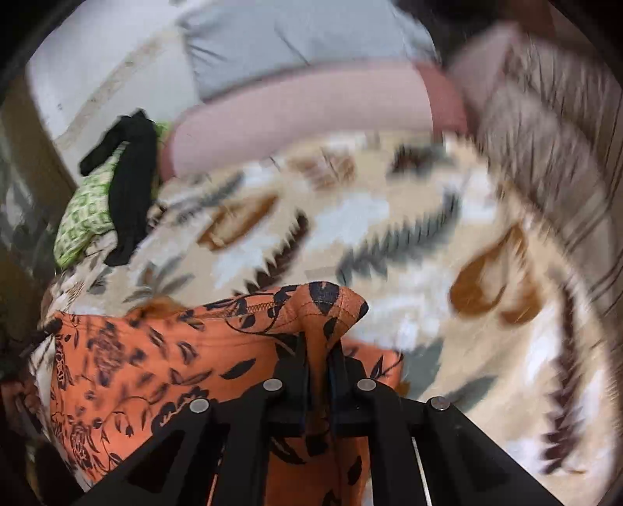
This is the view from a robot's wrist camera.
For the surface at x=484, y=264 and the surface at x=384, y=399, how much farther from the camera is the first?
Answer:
Approximately 14.0 cm
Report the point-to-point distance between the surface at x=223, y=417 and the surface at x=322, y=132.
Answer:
Approximately 49.4 cm
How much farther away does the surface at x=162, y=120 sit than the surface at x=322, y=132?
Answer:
Approximately 16.1 cm
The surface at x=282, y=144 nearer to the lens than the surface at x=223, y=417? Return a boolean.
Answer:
False
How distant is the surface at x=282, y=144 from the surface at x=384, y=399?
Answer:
Approximately 50.0 cm
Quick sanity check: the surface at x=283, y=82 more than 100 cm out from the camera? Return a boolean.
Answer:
False
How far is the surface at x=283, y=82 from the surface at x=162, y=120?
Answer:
Approximately 50.2 cm
